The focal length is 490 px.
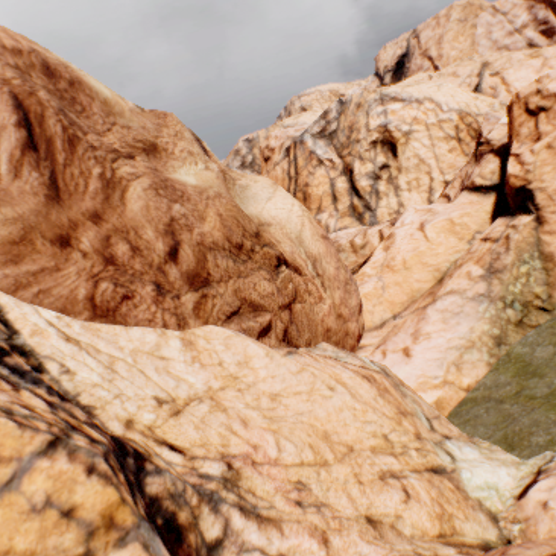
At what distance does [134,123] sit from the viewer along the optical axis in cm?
1380

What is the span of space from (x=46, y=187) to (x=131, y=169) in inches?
87.1

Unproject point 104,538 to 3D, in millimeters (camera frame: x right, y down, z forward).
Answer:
(-1659, 2519, 5331)

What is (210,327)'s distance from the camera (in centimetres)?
1181

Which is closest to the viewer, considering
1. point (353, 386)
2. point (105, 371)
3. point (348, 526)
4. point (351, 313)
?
point (348, 526)

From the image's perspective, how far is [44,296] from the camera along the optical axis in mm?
9357

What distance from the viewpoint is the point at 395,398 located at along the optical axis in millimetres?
11967

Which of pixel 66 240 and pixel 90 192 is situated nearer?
pixel 66 240

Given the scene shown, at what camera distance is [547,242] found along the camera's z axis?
54.8ft

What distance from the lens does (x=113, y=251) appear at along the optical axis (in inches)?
407

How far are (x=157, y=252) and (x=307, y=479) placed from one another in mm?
5642

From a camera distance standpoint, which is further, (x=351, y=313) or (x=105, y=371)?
(x=351, y=313)

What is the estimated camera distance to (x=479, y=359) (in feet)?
51.3

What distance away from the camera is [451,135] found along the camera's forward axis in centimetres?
3199

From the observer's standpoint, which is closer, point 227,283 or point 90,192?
point 90,192

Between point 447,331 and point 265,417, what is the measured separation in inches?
362

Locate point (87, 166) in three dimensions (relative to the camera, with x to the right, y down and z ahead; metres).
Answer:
(-4.01, -2.45, 10.78)

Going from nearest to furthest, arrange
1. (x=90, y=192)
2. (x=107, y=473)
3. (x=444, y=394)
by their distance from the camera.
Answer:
(x=107, y=473) < (x=90, y=192) < (x=444, y=394)

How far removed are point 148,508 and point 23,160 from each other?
6.77m

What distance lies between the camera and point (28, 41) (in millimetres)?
11682

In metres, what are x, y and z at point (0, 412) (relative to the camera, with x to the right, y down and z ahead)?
(-2.74, 1.30, 5.44)

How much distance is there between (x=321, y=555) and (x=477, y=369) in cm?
1006

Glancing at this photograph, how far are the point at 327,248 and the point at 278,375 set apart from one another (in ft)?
25.3
